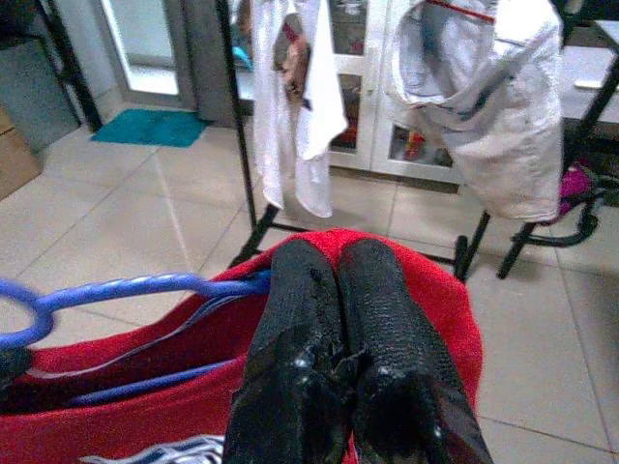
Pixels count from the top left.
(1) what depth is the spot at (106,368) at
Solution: about 16.1 cm
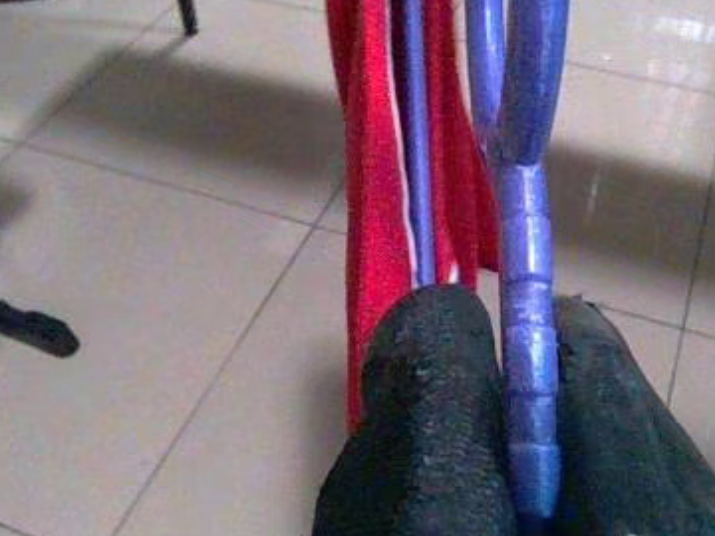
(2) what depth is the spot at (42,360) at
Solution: about 104.4 cm
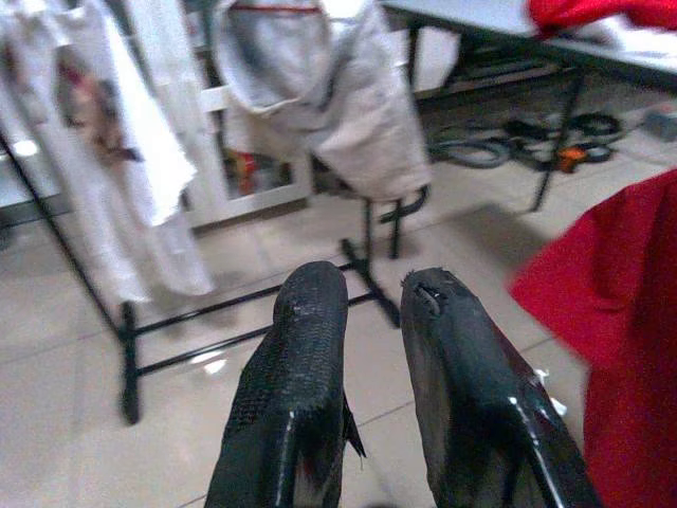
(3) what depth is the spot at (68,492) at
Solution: about 79.7 cm
